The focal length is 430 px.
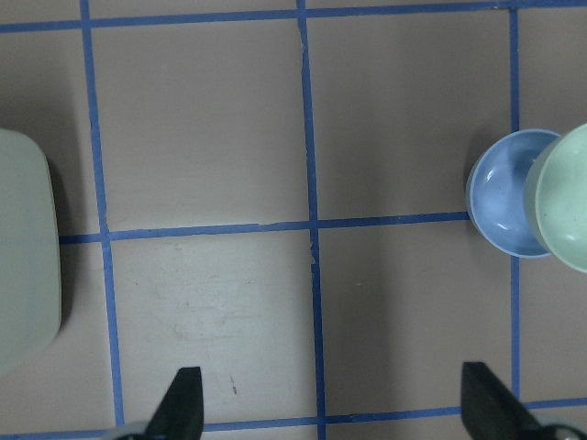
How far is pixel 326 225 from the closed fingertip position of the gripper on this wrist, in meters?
0.343

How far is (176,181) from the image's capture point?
488 mm

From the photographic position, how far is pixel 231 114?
1.588 feet

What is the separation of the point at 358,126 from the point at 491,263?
228mm

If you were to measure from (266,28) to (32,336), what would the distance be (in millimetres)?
409

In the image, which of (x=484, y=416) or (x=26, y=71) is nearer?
(x=484, y=416)

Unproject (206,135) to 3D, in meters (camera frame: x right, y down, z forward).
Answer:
(-0.102, -0.099, 0.485)

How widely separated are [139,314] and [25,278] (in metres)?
0.130

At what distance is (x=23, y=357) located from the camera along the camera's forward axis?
1.374ft

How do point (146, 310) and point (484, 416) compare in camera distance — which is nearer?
point (484, 416)

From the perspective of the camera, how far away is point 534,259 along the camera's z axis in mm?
511

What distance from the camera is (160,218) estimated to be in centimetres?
49.1

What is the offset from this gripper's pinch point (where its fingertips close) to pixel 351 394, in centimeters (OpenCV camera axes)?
(5.5, 15.2, 35.5)

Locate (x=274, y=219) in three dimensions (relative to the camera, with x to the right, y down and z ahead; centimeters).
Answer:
(-2.5, -0.3, 49.5)

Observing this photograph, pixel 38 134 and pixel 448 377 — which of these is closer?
pixel 38 134

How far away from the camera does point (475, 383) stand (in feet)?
0.437

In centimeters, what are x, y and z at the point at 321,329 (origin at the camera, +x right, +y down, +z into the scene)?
(3.0, 12.9, 50.8)

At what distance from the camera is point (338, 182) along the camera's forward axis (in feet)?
1.623

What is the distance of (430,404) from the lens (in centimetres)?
52.0

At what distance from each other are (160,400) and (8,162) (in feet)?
1.017

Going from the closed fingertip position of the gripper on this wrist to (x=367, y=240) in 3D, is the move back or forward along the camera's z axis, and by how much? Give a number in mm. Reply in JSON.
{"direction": "forward", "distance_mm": 341}

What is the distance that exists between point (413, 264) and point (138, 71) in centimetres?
38.6

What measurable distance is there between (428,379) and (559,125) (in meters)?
0.340

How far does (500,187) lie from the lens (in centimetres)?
49.4

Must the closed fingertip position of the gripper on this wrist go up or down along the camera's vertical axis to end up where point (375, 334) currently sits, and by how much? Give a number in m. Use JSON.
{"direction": "down", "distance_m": 0.078}
